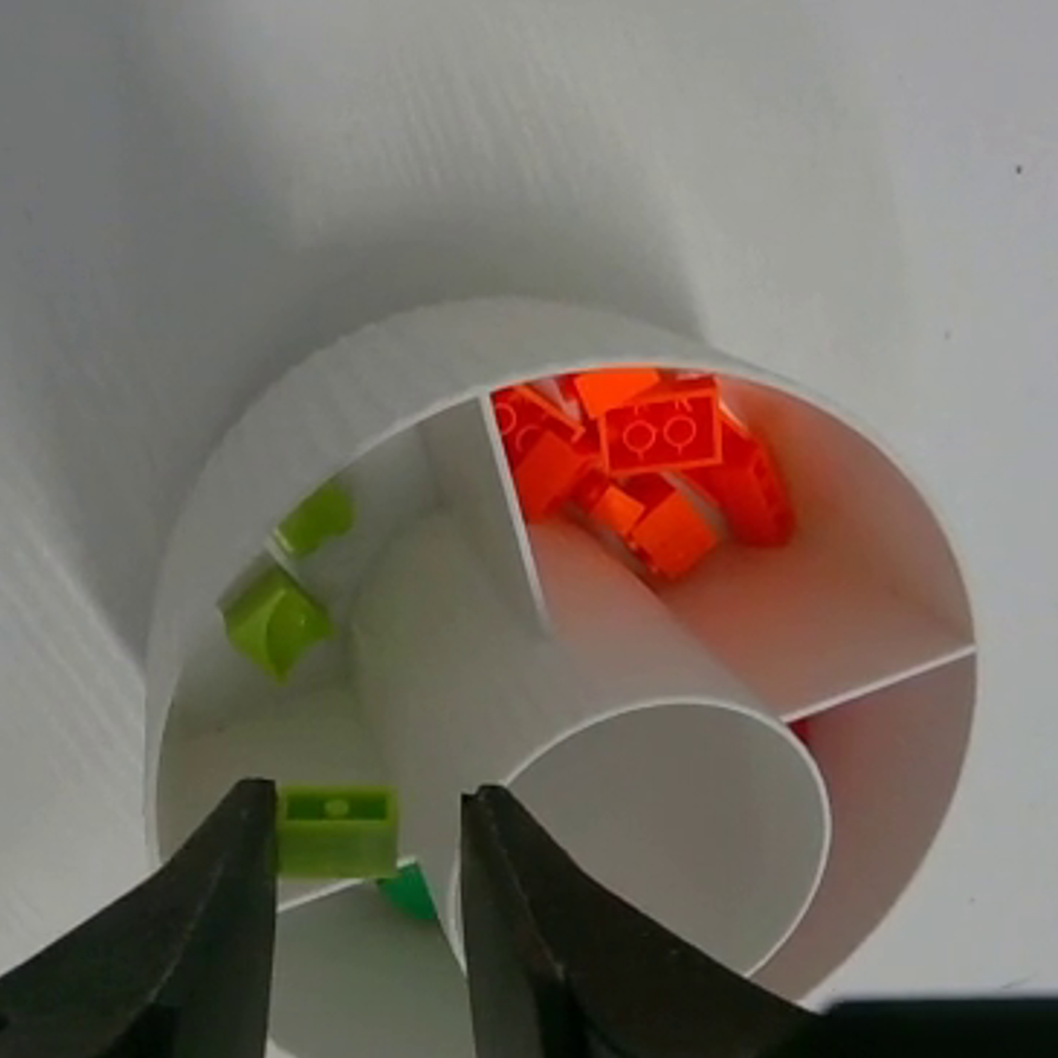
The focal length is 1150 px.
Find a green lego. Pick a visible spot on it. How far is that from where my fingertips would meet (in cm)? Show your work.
Where the fingertips would meet: pixel (367, 797), depth ≈ 14.9 cm
Green lego: pixel (340, 833), depth ≈ 14.5 cm
Ahead = object depth − fingertip depth = 14.5 − 14.9 = -0.4 cm
Right of the fingertips ≈ -0.3 cm
Down from the fingertips ≈ 0.4 cm
Distance = √(ahead² + right² + down²) = √((-0.4)² + (-0.3)² + 0.4²) = 0.6 cm
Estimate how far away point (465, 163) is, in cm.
23.3
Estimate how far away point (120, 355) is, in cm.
23.7
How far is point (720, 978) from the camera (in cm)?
8.2
